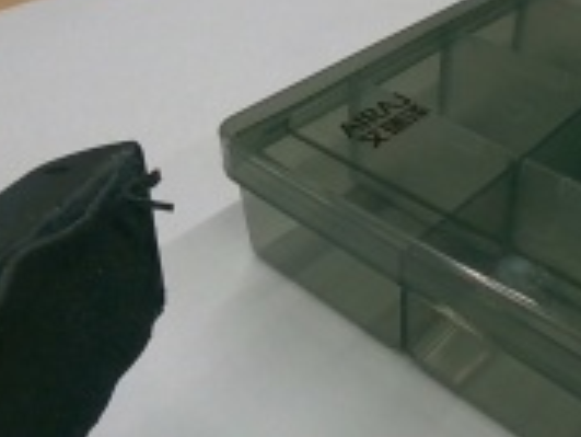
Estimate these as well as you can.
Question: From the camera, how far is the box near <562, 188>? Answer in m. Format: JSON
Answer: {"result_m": 0.177}

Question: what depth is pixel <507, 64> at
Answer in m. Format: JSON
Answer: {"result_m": 0.236}

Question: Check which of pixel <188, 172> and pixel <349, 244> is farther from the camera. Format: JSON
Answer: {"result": "pixel <188, 172>"}

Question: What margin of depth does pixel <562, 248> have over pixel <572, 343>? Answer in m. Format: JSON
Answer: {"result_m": 0.051}

